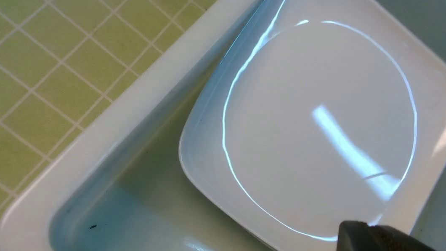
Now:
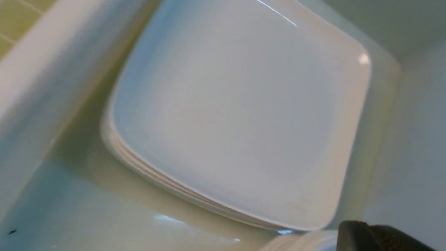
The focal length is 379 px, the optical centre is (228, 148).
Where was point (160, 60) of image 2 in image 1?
[249, 98]
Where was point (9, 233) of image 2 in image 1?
[90, 227]
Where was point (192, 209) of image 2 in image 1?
[249, 240]
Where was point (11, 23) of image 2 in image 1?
[124, 40]
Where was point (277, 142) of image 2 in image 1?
[340, 194]
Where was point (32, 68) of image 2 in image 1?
[168, 89]
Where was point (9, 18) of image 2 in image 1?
[123, 35]
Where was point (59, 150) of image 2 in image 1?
[146, 160]
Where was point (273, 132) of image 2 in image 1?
[337, 183]
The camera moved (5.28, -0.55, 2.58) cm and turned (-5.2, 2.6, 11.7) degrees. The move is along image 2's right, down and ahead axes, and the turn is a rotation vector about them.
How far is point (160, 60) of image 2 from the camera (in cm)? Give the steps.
Same point in image 1: (249, 98)
Lens distortion: small
Without the rotation = (249, 98) rotated by (5.2, -2.6, -11.7) degrees = (218, 61)
Parallax in x = 218 - 160 = 58 px
Pixels from centre = 218 - 228 = -10 px
Depth = (focal length · move right - pixels from centre · move ahead) / parallax = (379 · 5.28 - (-10) · 2.58) / 58 = (2001.12 - (-25.8)) / 58 = 2026.92 / 58 = 34.9 cm
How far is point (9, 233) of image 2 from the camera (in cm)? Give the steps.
Same point in image 1: (90, 227)
Lens distortion: small
Without the rotation = (90, 227) rotated by (5.2, -2.6, -11.7) degrees = (89, 221)
Parallax in x = 89 - 9 = 80 px
Pixels from centre = 89 - 228 = -139 px
Depth = (focal length · move right - pixels from centre · move ahead) / parallax = (379 · 5.28 - (-139) · 2.58) / 80 = (2001.12 - (-358.62)) / 80 = 2359.74 / 80 = 29.5 cm
